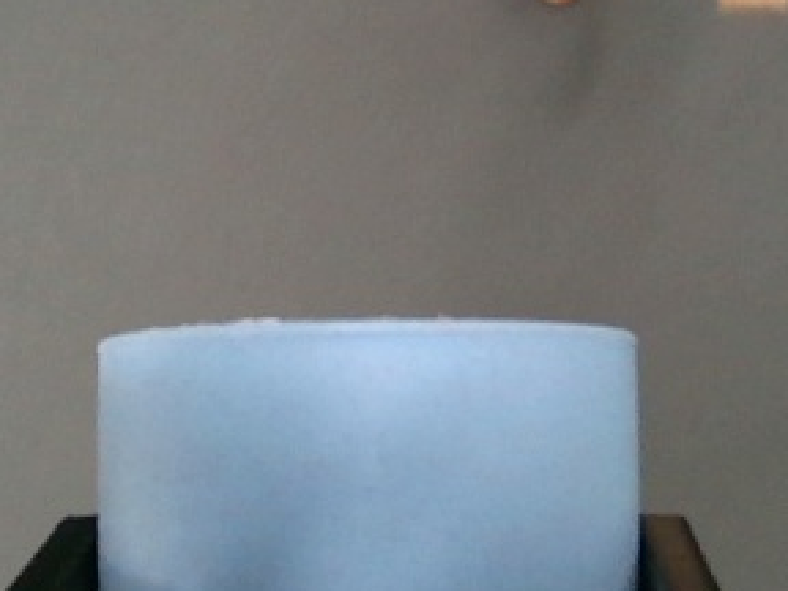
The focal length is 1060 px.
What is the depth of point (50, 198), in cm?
51.2
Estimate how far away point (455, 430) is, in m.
0.111
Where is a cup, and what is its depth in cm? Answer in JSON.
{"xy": [370, 521], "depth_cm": 10.9}
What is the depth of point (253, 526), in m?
0.111
